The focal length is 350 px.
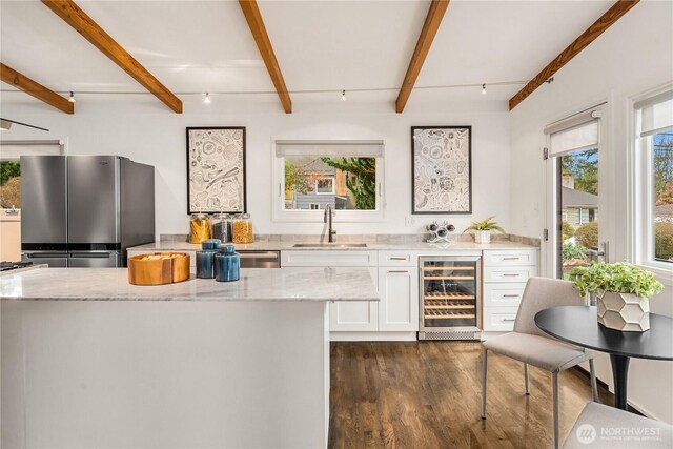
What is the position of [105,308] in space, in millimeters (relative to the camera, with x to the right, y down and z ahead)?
(-1041, 379, 1601)

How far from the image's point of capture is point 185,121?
3.96 m

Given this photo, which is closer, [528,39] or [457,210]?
[528,39]

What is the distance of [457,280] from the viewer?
3434mm

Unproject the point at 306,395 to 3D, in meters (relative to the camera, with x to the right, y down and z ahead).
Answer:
(-0.13, 0.76, 1.58)

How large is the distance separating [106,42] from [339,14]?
68.5 inches

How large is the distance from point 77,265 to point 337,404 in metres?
2.64

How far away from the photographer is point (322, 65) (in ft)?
10.1

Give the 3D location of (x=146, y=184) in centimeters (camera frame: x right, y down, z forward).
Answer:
(-202, -43, 378)

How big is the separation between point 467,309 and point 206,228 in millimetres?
2825

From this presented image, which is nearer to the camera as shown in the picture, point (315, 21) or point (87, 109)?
point (315, 21)

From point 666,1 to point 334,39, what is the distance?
197cm

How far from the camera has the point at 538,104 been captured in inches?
129

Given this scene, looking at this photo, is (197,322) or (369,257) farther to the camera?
(369,257)

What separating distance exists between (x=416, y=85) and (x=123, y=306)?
3114 mm

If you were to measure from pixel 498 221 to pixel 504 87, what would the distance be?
4.58 ft

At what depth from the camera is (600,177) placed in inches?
97.4

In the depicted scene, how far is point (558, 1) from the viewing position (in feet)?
7.36

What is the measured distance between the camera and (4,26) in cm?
254

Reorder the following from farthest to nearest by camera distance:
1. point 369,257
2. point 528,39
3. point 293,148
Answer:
point 293,148, point 369,257, point 528,39

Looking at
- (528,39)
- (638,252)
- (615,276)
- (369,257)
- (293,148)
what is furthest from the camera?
(293,148)

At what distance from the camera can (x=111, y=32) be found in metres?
2.59

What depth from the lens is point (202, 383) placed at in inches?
62.8
